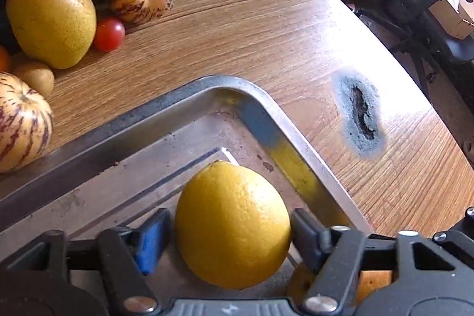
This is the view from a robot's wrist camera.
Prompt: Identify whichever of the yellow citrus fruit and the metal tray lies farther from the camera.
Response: The metal tray

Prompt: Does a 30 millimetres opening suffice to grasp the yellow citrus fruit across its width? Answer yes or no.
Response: No

